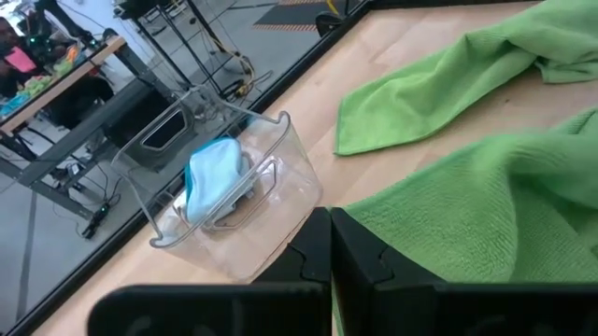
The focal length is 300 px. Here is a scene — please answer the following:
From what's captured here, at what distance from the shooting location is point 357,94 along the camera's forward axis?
16.35 inches

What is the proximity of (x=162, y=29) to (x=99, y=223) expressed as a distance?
6.852 feet

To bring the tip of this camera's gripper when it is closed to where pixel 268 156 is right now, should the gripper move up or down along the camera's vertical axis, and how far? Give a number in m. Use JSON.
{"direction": "up", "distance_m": 0.031}

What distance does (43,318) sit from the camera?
0.417 metres

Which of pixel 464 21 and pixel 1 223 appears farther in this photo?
pixel 1 223

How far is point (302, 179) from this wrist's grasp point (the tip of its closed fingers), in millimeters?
208

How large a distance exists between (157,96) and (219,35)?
5.894ft

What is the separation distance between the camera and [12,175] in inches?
78.66

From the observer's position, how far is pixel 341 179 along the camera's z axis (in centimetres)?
34.8

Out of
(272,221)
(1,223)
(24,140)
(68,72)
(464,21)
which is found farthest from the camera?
(1,223)

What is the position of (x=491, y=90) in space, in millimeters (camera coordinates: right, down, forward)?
(213, -90, 334)

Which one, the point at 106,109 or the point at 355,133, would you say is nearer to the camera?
the point at 355,133

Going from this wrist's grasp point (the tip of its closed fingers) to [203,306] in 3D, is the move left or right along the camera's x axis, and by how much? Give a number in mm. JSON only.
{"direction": "left", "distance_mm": 22}

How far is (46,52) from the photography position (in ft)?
6.806

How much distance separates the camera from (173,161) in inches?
18.55

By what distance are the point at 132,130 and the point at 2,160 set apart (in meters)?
0.783

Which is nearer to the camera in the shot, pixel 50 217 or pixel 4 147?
pixel 4 147

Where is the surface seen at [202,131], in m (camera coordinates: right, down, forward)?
(-0.155, -0.062, 0.472)

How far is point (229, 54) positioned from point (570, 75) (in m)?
3.204

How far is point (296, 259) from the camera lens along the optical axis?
0.221 ft

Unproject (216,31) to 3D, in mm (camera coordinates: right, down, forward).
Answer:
(-1047, -1715, 3700)

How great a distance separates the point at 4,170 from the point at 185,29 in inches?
83.27

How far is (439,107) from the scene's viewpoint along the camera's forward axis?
0.336 metres

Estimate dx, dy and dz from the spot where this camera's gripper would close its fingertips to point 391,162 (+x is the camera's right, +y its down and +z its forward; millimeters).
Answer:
(89, -27, 223)

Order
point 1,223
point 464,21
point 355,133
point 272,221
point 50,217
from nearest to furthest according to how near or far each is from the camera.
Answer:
1. point 272,221
2. point 355,133
3. point 464,21
4. point 50,217
5. point 1,223

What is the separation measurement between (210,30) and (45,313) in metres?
3.282

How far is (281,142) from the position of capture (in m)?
0.265
